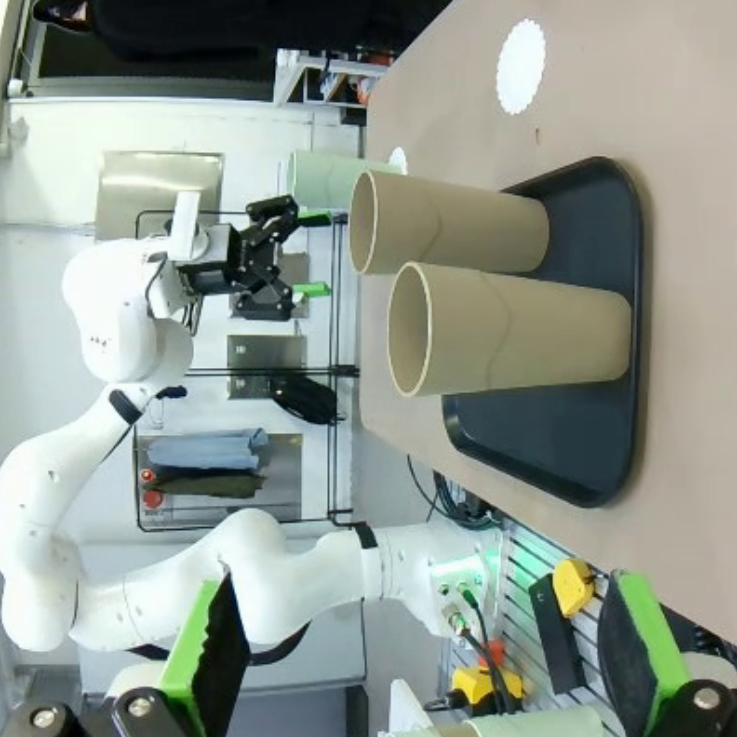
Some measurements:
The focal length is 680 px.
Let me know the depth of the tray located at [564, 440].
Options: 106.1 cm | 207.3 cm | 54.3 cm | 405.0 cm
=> 54.3 cm
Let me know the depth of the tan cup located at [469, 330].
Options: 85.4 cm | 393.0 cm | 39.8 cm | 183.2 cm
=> 39.8 cm
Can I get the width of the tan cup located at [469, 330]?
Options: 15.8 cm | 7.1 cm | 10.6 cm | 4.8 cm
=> 7.1 cm
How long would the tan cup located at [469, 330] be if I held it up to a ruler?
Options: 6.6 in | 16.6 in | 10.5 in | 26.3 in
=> 6.6 in
